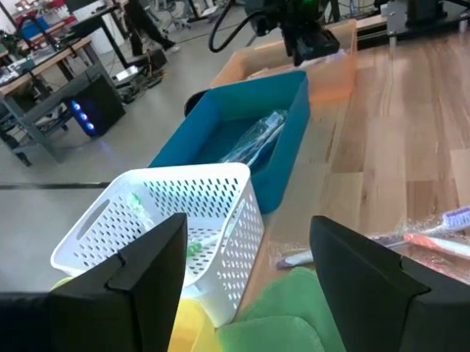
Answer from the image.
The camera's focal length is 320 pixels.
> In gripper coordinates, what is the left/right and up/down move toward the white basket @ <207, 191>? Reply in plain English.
To line the gripper up with the white basket @ <207, 191> in its own frame, it should move 3.2 cm left and 8.5 cm down.
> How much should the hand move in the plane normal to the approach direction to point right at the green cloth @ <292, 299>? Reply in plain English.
To center the green cloth @ <292, 299> on the tool axis, the gripper moves 4.9 cm right and 14.3 cm down.
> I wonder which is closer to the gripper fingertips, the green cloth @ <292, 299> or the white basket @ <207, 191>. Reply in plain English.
If you compare the green cloth @ <292, 299> and the white basket @ <207, 191>, the one nearest the gripper jaws is the green cloth.
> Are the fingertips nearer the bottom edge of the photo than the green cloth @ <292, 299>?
No.
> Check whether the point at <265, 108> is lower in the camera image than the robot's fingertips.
No.
